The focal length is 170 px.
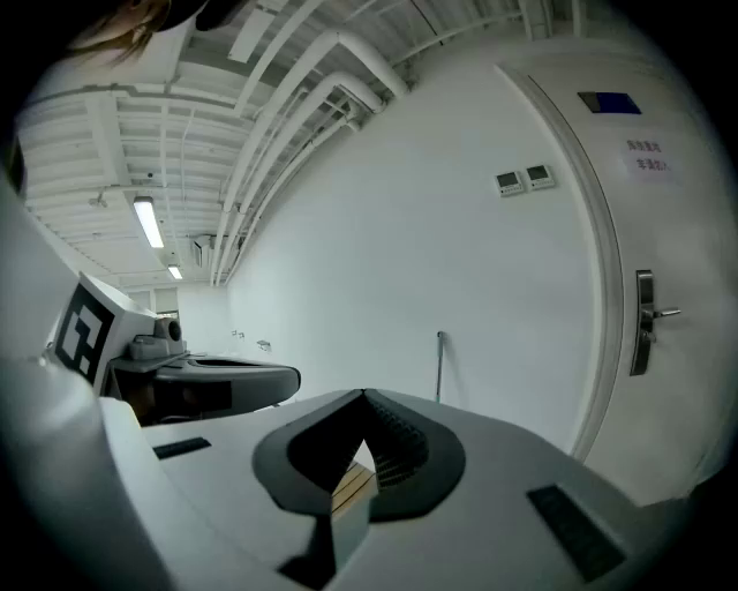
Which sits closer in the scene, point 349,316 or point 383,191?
point 383,191

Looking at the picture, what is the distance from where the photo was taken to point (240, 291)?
2.790 metres

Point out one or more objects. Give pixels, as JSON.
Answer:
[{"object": "blue sign", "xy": [608, 104]}, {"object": "white door", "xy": [657, 231]}, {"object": "metal handle", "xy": [644, 321]}]

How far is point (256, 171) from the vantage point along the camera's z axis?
1.103m

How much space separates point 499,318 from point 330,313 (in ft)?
3.118

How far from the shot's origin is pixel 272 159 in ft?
3.284

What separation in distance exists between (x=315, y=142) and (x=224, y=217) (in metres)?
1.355

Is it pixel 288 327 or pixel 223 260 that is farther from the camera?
pixel 223 260

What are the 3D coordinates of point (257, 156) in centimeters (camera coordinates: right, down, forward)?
(-89.3, -113.5, 102.8)

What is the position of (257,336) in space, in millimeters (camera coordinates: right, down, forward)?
(-1631, 567, 2273)

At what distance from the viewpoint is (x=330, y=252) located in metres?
1.106

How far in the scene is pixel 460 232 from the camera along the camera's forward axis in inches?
24.35

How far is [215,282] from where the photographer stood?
138.56 inches

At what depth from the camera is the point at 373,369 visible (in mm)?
946

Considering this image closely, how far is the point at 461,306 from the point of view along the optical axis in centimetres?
63.9

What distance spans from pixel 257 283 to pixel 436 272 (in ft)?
7.365

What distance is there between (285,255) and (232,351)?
3.791 metres
